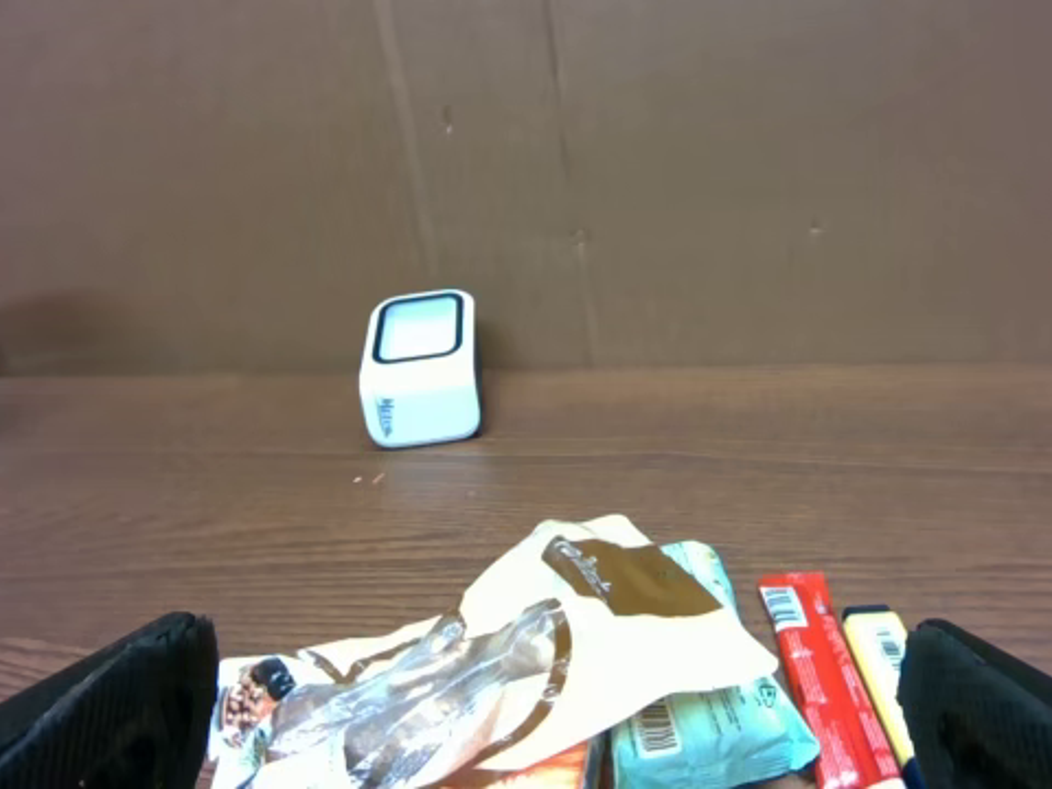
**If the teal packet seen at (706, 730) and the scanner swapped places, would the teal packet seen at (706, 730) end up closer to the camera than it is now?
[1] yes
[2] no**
[2]

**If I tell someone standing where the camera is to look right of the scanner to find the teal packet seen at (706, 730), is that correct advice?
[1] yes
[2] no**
[1]

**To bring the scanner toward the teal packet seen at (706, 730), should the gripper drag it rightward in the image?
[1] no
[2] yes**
[2]

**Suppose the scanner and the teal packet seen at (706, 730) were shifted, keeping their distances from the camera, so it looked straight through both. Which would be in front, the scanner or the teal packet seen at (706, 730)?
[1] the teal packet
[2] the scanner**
[1]

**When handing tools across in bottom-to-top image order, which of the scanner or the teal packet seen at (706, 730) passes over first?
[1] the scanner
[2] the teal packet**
[2]

